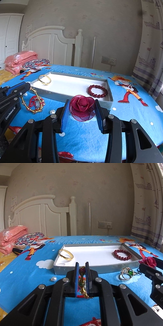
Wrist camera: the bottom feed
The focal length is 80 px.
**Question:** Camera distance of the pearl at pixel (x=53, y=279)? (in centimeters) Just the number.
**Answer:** 17.8

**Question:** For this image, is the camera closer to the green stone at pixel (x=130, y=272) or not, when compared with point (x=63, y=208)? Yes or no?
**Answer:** Yes

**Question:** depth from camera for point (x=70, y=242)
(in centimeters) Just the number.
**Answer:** 47.0

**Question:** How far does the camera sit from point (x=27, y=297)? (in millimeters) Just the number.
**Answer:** 43

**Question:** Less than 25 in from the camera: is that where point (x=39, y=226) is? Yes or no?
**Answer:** No

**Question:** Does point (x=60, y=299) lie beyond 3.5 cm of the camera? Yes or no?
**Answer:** Yes

